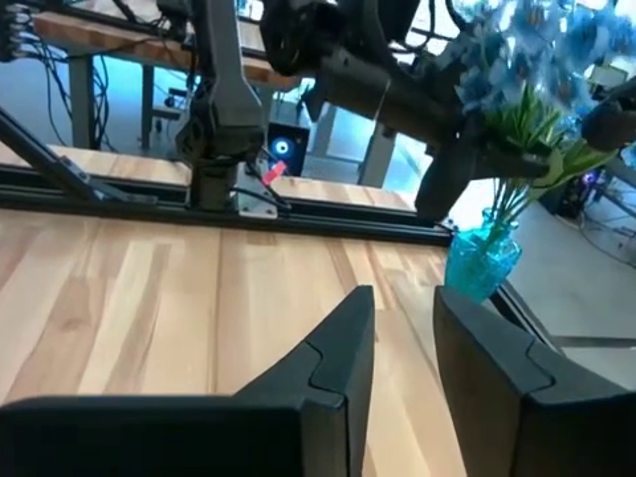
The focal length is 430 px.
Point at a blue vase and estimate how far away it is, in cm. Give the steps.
Location: (485, 252)
Opposite edges: (453, 238), (510, 270)
Apparent span = sqrt((510 - 453)^2 + (270 - 238)^2) = 65 px
Real span ≈ 7.7 cm
Distance = focal length * real span / apparent span = 430 * 7.7 / 65 = 50.9 cm
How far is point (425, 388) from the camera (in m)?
0.421
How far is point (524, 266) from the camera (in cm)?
255.7
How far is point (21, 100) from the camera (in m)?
1.614
